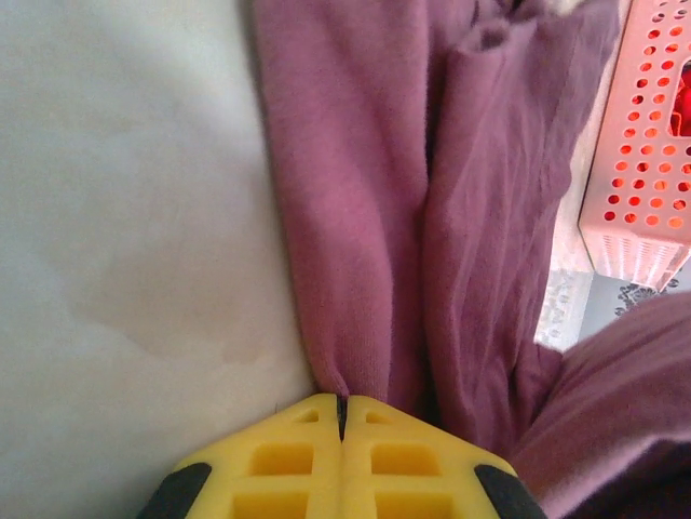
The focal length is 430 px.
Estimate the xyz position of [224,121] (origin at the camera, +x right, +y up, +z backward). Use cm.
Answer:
(-1.7, 2.1, -6.2)

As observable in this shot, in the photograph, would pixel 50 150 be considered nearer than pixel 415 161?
Yes

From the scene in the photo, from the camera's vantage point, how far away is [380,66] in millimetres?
80

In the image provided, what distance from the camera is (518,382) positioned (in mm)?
162

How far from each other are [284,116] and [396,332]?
2.37 inches

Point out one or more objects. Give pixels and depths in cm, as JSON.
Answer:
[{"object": "mauve cloth", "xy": [432, 216], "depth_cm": 10.2}]

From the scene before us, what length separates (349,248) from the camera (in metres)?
0.083

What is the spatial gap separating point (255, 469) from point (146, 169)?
49mm

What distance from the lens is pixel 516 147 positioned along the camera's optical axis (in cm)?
13.9

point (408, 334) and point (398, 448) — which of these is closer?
point (398, 448)

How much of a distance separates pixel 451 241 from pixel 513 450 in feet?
0.289

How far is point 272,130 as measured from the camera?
0.069m

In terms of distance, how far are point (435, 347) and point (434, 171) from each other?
0.046 meters

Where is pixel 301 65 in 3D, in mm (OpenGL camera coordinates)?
(-6, 32, -69)

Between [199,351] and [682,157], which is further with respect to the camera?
[682,157]

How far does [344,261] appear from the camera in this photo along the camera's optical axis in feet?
0.273

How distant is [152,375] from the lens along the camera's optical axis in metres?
0.061

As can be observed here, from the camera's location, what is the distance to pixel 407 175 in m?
0.094
